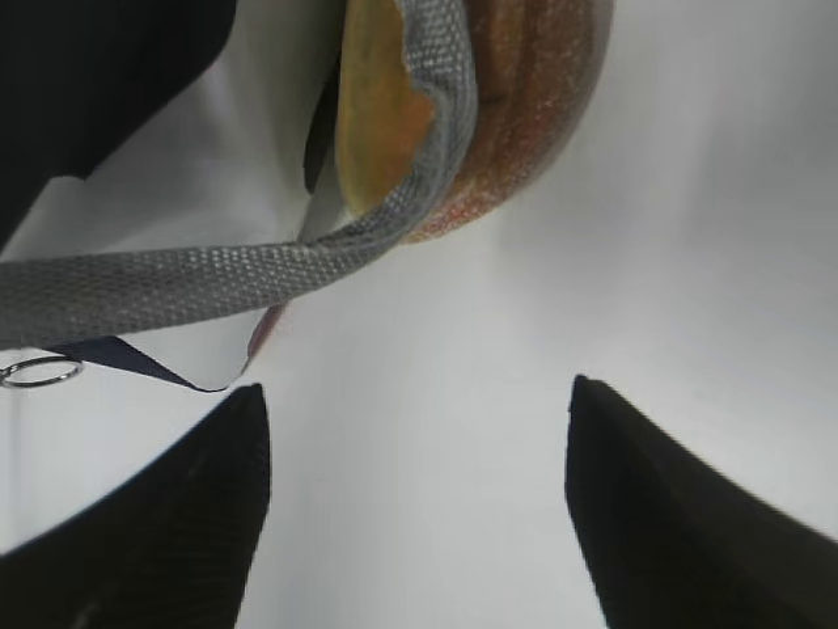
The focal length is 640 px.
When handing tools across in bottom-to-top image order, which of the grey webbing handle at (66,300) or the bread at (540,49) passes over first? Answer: the grey webbing handle
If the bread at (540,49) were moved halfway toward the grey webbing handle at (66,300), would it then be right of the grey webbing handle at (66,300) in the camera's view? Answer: yes
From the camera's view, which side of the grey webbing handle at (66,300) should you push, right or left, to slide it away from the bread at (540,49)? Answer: right
